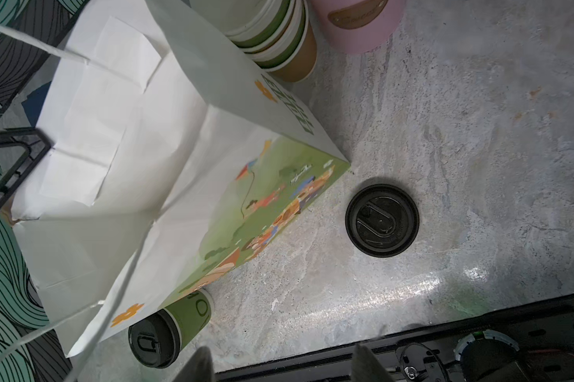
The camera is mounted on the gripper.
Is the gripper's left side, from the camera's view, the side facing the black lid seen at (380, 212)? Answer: No
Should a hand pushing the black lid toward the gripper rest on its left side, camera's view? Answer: No
